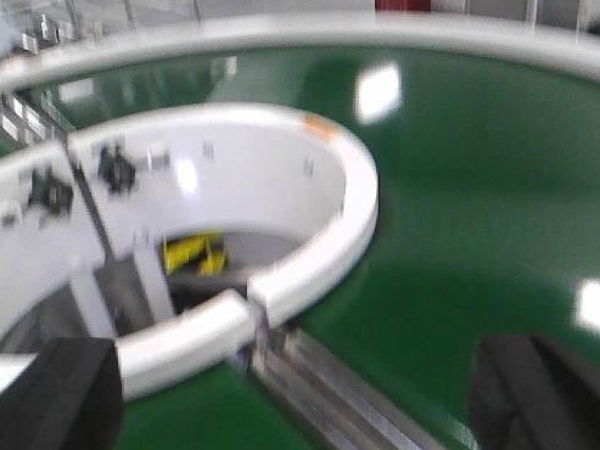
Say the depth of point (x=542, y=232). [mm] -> About 697 millimetres
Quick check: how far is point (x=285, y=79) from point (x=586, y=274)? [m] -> About 0.745 metres
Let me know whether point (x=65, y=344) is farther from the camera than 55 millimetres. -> Yes
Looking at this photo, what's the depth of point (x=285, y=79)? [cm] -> About 120.8 centimetres
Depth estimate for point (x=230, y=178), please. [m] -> About 1.031 metres
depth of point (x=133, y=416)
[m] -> About 0.541 metres
